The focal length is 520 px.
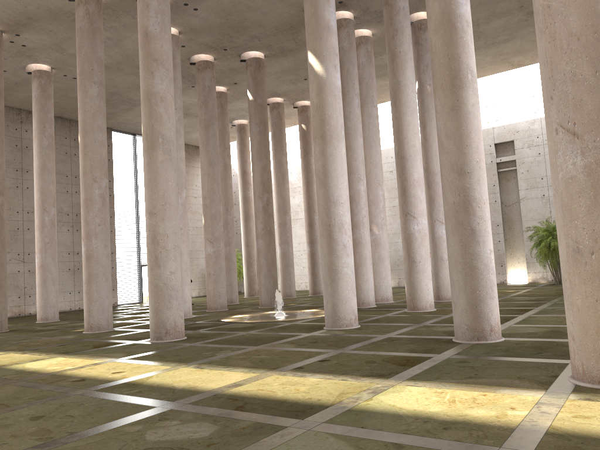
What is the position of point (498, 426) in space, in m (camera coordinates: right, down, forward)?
(1.73, 1.75, 4.51)

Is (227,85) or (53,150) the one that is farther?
(227,85)

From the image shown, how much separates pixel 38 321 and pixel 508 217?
887 inches

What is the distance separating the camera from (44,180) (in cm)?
2101

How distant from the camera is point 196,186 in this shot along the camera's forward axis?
3613cm

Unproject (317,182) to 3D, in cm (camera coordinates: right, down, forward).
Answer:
(42, -104, 1268)

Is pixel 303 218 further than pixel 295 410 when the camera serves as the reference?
Yes

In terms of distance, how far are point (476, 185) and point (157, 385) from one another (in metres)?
6.20

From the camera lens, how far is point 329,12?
42.2ft

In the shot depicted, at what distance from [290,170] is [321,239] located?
22.8m

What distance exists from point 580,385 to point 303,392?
3.09m

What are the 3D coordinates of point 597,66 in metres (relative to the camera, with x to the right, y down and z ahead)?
(3.27, -1.74, 5.72)

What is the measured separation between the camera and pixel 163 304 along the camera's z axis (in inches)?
472

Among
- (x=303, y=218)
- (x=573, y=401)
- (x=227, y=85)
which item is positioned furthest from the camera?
(x=303, y=218)

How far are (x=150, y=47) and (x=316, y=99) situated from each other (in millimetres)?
4175

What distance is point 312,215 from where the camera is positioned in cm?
2775

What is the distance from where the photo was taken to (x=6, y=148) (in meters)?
25.8

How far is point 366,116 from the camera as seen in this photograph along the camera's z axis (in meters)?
19.9

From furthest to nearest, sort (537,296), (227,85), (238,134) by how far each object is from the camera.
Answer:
(238,134) → (227,85) → (537,296)

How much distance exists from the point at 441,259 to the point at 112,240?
19.8 m

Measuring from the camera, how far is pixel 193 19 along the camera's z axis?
18.4m

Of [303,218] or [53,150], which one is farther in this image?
[303,218]

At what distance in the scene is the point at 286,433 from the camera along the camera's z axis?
467 centimetres
